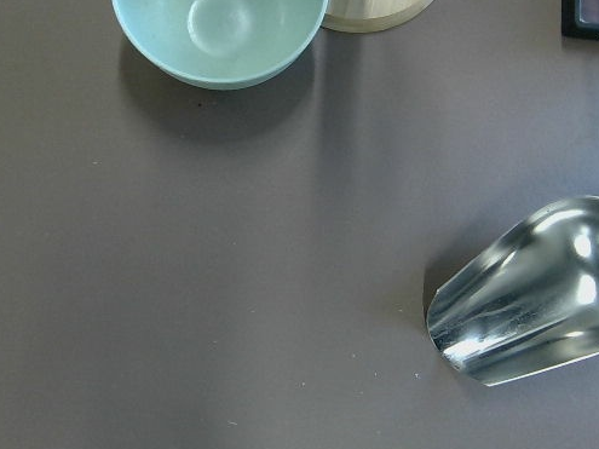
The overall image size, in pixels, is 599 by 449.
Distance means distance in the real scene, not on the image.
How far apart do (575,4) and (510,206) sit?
15.8 cm

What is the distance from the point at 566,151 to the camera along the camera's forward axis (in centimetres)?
40.5

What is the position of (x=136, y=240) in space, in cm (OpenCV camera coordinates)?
(-10.9, 1.0, 37.5)

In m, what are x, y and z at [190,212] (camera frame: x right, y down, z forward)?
(-0.074, -0.008, 0.380)

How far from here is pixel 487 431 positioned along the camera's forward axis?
0.376 m

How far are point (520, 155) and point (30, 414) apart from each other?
37.3cm

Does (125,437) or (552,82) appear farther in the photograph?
(552,82)

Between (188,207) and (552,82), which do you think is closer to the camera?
(188,207)

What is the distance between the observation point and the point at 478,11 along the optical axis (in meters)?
0.414

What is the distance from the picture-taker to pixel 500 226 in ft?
1.294

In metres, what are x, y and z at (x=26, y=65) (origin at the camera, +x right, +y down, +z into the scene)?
(-0.190, -0.110, 0.384)

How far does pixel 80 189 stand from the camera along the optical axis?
1.235 feet

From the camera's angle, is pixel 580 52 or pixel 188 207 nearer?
pixel 188 207

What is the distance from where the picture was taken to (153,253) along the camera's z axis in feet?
1.229

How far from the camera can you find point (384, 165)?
1.291 ft

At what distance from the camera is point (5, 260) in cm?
36.7

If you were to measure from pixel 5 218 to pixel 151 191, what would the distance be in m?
0.097

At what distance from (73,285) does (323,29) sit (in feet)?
0.817

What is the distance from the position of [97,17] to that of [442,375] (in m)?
0.345

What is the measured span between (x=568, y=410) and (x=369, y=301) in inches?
5.99

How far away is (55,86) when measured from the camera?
384 mm
